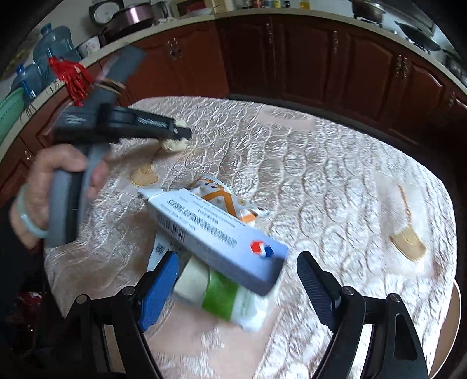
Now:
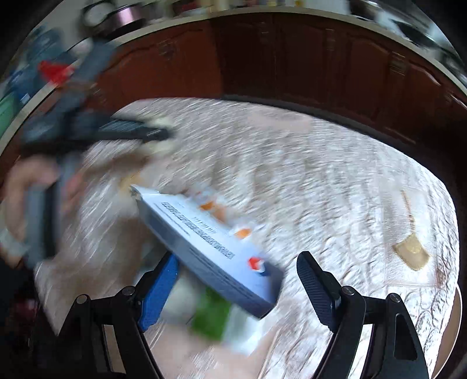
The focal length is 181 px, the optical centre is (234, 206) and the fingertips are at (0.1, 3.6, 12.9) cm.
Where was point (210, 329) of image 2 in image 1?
[217, 307]
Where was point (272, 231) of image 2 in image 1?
[276, 218]
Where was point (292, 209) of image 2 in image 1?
[294, 199]
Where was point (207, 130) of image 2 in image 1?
[216, 127]
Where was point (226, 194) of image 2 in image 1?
[234, 185]
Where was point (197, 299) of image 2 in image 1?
[206, 279]
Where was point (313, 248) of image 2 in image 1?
[313, 235]
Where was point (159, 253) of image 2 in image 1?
[170, 240]
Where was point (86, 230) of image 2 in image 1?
[97, 219]
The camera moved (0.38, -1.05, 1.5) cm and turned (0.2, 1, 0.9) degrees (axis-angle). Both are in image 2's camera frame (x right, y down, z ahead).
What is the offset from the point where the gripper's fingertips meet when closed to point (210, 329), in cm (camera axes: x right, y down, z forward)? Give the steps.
Match in image 1: (217, 307)
Lens distortion: too large to triangulate
Depth by eye ≈ 12.3 cm
Right of the camera ≈ -2.0 cm
Down from the camera ≈ 10.1 cm
From the fingertips = (right, down, depth) - fingertips = (-2.0, 10.1, 12.3) - (0.1, 3.6, 12.9) = (-2.1, 6.5, -0.6) cm
Would the fingertips close on that exact spot? no
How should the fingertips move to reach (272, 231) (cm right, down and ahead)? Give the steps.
Match in image 1: (276, 218)
Lens distortion: small
With the camera's turn undone = (276, 218) rotated by (-0.2, -1, -0.9) degrees = (273, 218)
Parallax in y = 218 - 231 = -13 px
Pixels from centre = 218 - 206 = 12 px
Depth = (focal length * move down - pixels from centre * move ahead) / parallax = (181 * (-1.05) - 12 * 1.5) / (-13) = (-190.05 - 18) / (-13) = -208.05 / (-13) = 16.0 cm
Right of the camera ≈ 3.5 cm
Down from the camera ≈ 2.3 cm
From the fingertips = (right, down, depth) - fingertips = (3.5, 2.3, 16.0) - (0.1, 3.6, 12.9) = (3.4, -1.3, 3.1) cm
Would the fingertips close on that exact spot? no
